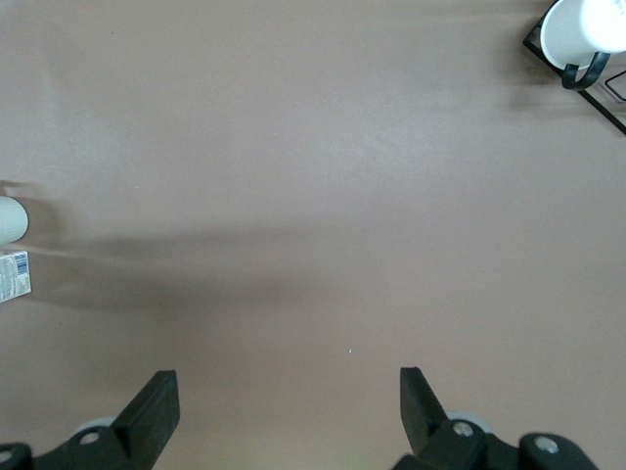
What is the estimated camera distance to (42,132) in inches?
23.45

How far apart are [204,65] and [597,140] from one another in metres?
0.61

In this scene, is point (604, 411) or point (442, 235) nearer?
point (442, 235)

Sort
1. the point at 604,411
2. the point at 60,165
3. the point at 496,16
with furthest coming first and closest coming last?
the point at 604,411, the point at 60,165, the point at 496,16

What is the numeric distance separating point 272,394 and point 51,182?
0.51 m

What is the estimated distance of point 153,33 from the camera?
1.865 ft

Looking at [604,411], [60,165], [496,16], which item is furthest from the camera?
[604,411]

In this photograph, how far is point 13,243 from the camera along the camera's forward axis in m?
0.63

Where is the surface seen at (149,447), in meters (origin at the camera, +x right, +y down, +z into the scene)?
(-0.055, 0.069, 0.123)

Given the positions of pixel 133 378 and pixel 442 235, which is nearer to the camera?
pixel 442 235

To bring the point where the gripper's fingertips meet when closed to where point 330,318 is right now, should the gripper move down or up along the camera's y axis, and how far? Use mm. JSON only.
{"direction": "down", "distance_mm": 77}

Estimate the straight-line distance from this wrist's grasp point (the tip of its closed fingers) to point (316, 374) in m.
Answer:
0.52

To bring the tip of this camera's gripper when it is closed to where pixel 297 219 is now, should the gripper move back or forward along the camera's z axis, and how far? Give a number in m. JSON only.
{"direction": "forward", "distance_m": 0.445}

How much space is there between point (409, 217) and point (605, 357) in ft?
1.36

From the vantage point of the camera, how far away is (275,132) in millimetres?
588

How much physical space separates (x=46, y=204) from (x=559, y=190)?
826mm

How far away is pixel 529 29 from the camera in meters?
0.56

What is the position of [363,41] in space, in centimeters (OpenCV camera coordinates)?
(7.2, -29.2, 56.4)

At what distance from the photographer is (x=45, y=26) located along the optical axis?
571mm

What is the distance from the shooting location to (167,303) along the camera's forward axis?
635mm

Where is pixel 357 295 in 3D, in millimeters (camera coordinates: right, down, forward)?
(69, 97, 625)

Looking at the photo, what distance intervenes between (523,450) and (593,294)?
2.162 ft

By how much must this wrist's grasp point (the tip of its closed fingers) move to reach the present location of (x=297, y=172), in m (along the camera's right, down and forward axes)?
(-0.017, -0.160, 0.433)

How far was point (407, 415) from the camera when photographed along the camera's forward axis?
0.450 feet

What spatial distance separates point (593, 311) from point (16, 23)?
1.02m

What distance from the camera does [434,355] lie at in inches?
25.14

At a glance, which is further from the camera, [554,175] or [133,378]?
[133,378]
